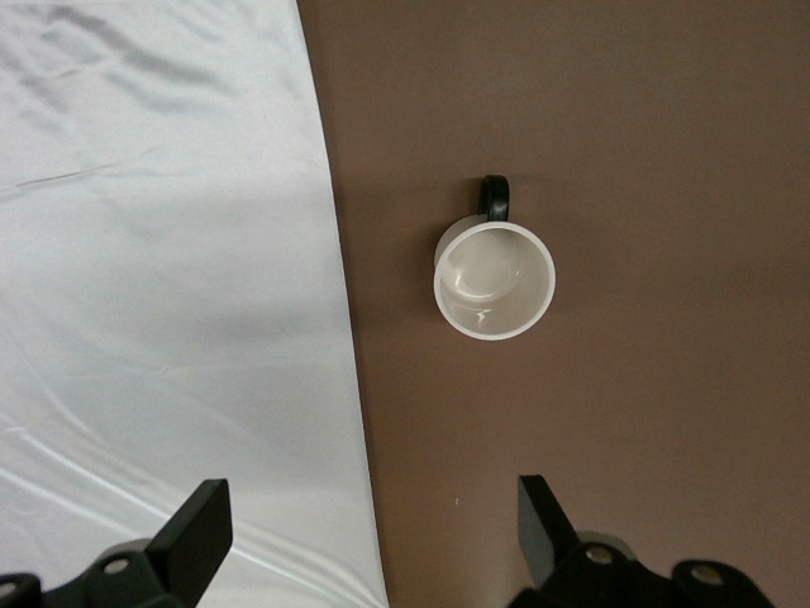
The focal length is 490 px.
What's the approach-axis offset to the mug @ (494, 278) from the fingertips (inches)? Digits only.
12.1
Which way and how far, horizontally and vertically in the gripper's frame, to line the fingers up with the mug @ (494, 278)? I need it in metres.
right 0.095 and up 0.051
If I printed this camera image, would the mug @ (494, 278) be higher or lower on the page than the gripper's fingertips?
higher
